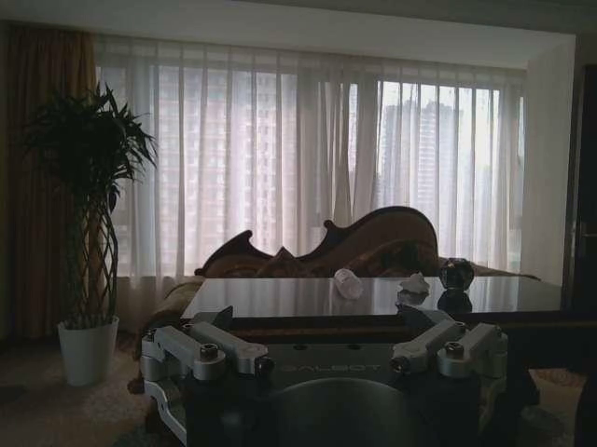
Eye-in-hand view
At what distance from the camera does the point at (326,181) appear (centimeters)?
Roughly 306.0 cm from the viewpoint.
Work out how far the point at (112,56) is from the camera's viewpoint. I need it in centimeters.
The point at (112,56) sits about 276.2 cm away.
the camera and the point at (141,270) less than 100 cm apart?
No
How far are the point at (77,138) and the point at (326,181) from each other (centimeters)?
My estimate is 180.5 cm.
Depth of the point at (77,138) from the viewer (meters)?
Depth: 1.952 m.
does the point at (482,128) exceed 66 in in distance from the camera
Yes
